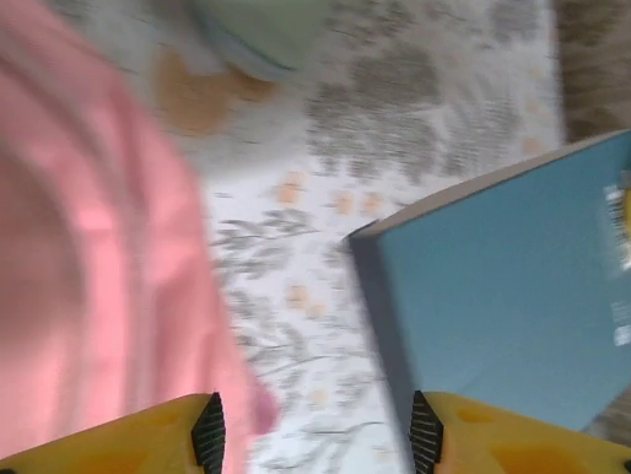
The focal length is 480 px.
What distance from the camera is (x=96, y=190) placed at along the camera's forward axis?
0.207 meters

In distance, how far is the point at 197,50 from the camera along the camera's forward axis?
238 millimetres

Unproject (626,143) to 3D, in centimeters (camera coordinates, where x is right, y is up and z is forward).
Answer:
(12.0, 3.6, 18.4)

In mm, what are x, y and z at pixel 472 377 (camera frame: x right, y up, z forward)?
(44, -40, 135)

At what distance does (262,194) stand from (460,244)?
155 mm

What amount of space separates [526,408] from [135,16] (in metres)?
0.224

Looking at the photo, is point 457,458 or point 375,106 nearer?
point 457,458

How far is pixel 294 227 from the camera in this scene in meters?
0.285

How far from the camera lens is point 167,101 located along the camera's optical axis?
229mm

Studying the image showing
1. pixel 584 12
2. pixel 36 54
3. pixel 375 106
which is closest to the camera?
pixel 36 54

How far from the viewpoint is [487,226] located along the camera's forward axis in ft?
0.456

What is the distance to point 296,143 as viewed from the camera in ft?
0.935

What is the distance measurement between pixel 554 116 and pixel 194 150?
46.7 centimetres

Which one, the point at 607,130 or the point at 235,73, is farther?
the point at 607,130

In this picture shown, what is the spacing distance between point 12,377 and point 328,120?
21.6cm

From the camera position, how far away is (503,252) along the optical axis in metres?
0.143

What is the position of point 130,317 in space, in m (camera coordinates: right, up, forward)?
(-0.085, -0.037, 0.218)

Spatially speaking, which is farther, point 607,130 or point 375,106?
point 607,130

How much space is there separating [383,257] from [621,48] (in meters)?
0.580

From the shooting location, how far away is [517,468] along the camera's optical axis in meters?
0.072

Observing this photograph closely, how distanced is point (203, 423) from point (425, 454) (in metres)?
0.039

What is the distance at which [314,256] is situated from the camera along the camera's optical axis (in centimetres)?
29.7

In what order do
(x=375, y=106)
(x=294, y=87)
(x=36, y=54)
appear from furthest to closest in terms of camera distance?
(x=375, y=106) > (x=294, y=87) > (x=36, y=54)
